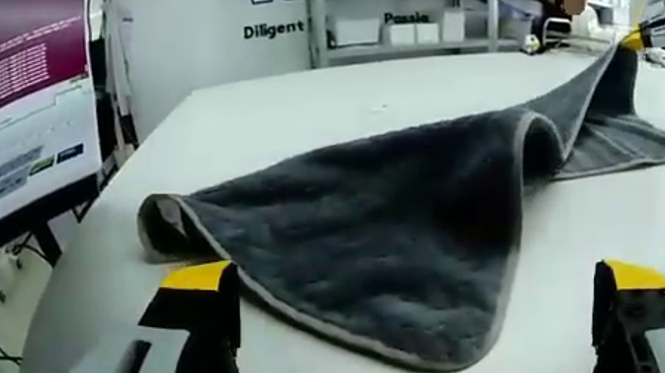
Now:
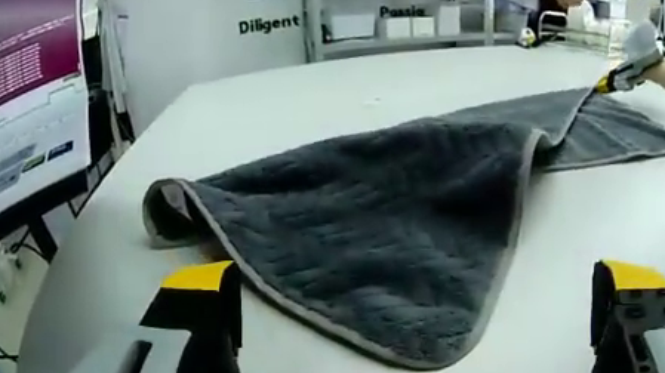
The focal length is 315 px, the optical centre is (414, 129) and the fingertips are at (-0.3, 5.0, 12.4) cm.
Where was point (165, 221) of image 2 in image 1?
[160, 236]
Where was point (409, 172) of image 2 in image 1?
[410, 179]
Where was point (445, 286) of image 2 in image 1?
[458, 289]
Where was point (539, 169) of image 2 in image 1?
[546, 178]
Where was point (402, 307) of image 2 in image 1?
[419, 313]
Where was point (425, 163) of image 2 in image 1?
[426, 169]
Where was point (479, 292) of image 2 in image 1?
[491, 293]
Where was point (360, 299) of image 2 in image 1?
[377, 308]
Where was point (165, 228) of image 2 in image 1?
[160, 243]
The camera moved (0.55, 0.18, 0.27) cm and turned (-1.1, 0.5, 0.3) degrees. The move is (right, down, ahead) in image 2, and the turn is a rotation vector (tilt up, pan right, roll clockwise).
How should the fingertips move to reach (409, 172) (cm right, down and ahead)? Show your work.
Match in image 1: (410, 179)
Lens distortion: small
Without the rotation = (410, 179) rotated by (1.1, -0.5, -0.3) degrees = (408, 173)
Shift in x = 408 − 409 = -1 px, too small to triangulate
Estimated depth ≈ 25.2 cm
Right of the camera = (x − centre x) × depth / focal length = (409 − 414) × 25.2 / 315 = -0.4 cm
Down from the camera = (y − centre y) × depth / focal length = (172 − 129) × 25.2 / 315 = 3.4 cm
Offset = (right, down, depth) − fingertips = (-0.4, 3.4, 25.2) − (-0.3, 5.0, 12.4) = (-0.1, -1.6, 12.8) cm
Between the fingers? no
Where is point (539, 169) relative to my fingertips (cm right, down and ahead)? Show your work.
Match in image 1: (546, 178)
Lens distortion: small
Without the rotation = (546, 178) rotated by (1.1, -0.5, -0.3) degrees = (543, 171)
Shift in x = 543 − 539 = 4 px, too small to triangulate
Estimated depth ≈ 31.1 cm
Right of the camera ≈ 13.2 cm
Down from the camera ≈ 4.2 cm
Offset = (right, down, depth) − fingertips = (13.2, 4.2, 31.1) − (-0.3, 5.0, 12.4) = (13.5, -0.8, 18.7) cm
Between the fingers? no
